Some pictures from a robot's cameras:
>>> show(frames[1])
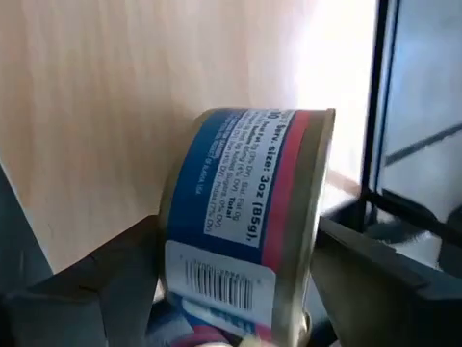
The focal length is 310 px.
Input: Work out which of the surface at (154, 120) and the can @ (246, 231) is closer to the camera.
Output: can @ (246, 231)
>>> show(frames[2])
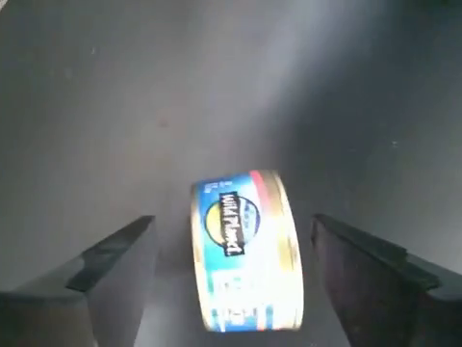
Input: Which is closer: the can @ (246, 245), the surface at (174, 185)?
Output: can @ (246, 245)
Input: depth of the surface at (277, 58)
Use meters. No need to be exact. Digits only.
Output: 0.25
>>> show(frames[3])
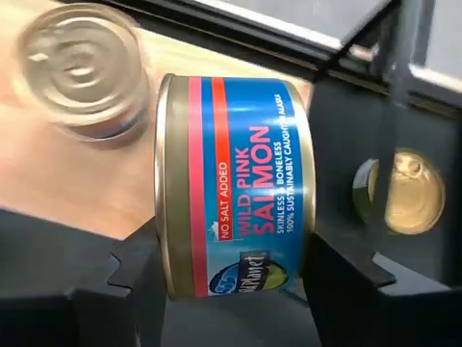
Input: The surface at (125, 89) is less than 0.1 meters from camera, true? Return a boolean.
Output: False
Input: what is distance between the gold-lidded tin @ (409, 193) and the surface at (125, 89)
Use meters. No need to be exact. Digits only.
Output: 0.30
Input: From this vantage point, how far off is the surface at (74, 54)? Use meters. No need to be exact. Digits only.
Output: 0.20
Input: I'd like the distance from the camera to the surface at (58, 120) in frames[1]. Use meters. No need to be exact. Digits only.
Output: 0.11
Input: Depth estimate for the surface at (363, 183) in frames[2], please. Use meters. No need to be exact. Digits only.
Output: 0.23
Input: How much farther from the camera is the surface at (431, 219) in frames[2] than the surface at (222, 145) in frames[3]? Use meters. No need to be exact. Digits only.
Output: 0.15
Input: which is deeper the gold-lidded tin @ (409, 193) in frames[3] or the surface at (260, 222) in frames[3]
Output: gold-lidded tin @ (409, 193) in frames[3]
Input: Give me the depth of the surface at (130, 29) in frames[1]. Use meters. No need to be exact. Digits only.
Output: 0.12
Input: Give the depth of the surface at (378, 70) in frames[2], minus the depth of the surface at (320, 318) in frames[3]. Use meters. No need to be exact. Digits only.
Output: 0.19
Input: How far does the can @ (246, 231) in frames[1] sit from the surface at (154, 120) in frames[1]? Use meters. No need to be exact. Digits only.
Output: 0.07
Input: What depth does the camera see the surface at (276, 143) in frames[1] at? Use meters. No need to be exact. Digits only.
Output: 0.09
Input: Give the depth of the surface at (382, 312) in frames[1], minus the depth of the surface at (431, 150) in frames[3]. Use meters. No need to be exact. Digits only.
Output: -0.32
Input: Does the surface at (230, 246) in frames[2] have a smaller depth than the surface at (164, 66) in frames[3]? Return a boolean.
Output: True
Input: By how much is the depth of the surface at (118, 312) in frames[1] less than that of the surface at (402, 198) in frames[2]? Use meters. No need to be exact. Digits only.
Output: 0.17
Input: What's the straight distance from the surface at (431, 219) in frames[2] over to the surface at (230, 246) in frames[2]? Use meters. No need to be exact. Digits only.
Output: 0.18
